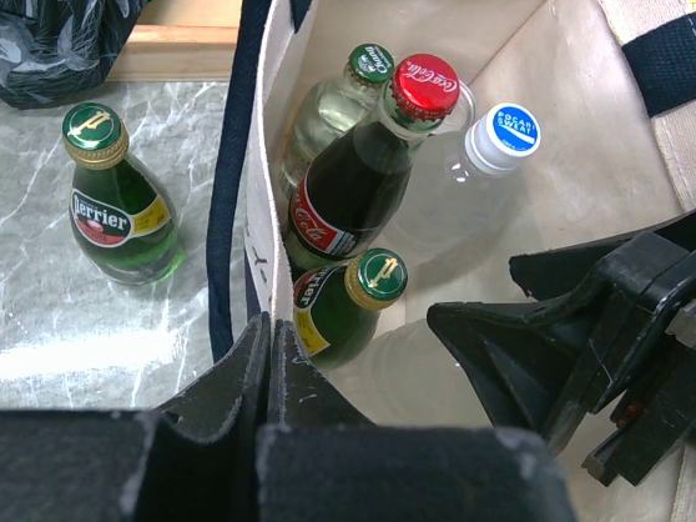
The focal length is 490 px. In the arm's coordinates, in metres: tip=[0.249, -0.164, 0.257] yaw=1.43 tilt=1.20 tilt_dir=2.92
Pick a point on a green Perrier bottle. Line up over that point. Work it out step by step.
Green Perrier bottle: pixel (339, 300)
Spot straight below the gripper: (219, 389)
Error right in the image ≈ 0.051 m
Error up in the image ≈ 0.035 m
Image right, in the arm's axes = (cos(yaw), sin(yaw)) = (cos(1.43), sin(1.43)) = (0.140, 0.990)
Image up, in the arm's axes = (-sin(yaw), cos(yaw)) = (-0.990, 0.140)
Move = error right · image right + error up · image up = 0.051 · (0.140, 0.990) + 0.035 · (-0.990, 0.140) = (-0.028, 0.055) m
Goal = tip + move = (0.249, -0.164) + (-0.028, 0.055) = (0.221, -0.109) m
Length of the move = √((-0.028)² + 0.055²) = 0.062 m
Lined up to begin with (within 0.02 m)? 0.062 ≥ 0.02, so no
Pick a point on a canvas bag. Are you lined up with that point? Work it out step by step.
Canvas bag: pixel (536, 43)
Spot straight below the gripper: (219, 389)
Error right in the image ≈ 0.156 m
Error up in the image ≈ 0.183 m
Image right, in the arm's axes = (cos(yaw), sin(yaw)) = (cos(1.43), sin(1.43)) = (0.140, 0.990)
Image up, in the arm's axes = (-sin(yaw), cos(yaw)) = (-0.990, 0.140)
Move = error right · image right + error up · image up = 0.156 · (0.140, 0.990) + 0.183 · (-0.990, 0.140) = (-0.159, 0.180) m
Goal = tip + move = (0.249, -0.164) + (-0.159, 0.180) = (0.090, 0.016) m
Length of the move = √((-0.159)² + 0.180²) = 0.240 m
Lined up (within 0.02 m)? 0.240 ≥ 0.02, so no
